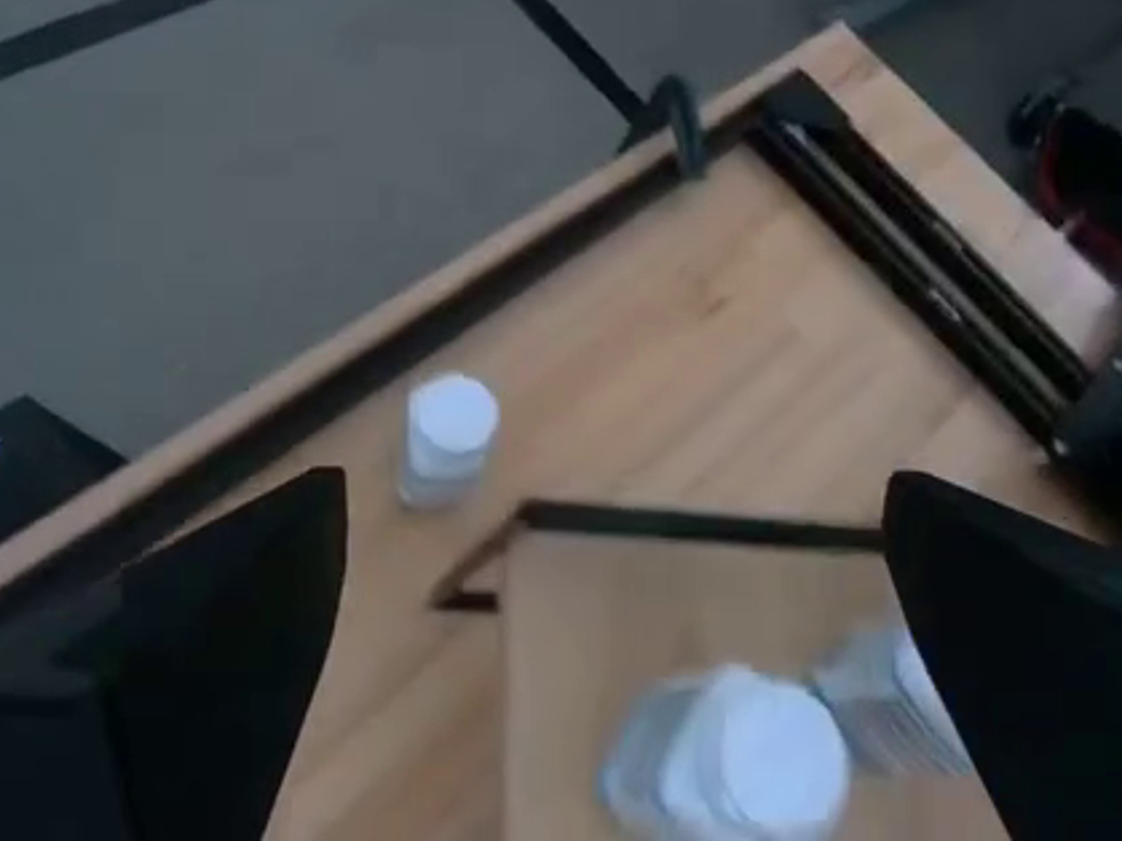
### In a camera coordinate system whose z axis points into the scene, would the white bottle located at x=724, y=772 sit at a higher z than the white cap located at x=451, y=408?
No.

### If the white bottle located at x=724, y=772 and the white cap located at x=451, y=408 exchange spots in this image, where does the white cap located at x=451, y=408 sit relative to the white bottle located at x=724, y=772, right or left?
Right.

